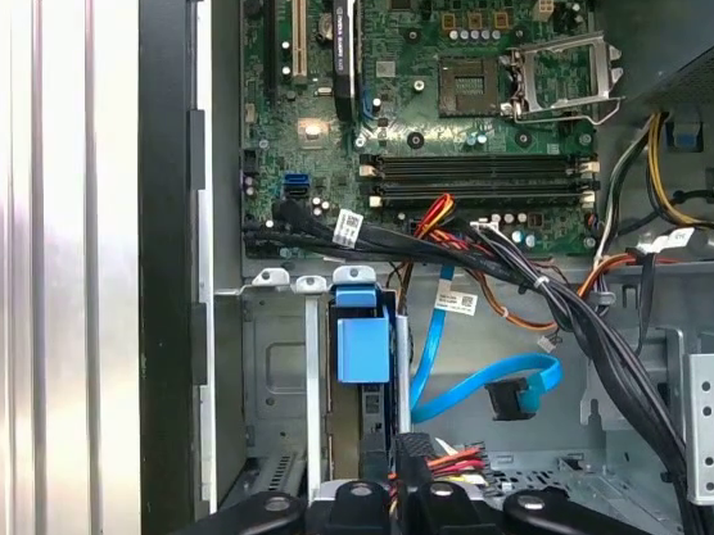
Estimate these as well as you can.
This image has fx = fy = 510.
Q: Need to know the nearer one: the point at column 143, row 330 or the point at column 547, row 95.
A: the point at column 143, row 330
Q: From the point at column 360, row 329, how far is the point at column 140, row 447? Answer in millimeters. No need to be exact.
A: 95 mm
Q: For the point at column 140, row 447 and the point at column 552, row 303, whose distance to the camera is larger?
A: the point at column 552, row 303
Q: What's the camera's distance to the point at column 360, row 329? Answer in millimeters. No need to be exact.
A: 210 mm
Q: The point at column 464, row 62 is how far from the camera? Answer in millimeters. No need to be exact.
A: 354 mm
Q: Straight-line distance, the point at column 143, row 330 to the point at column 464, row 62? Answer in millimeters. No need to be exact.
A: 280 mm
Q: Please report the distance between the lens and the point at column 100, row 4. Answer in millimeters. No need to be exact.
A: 377 mm
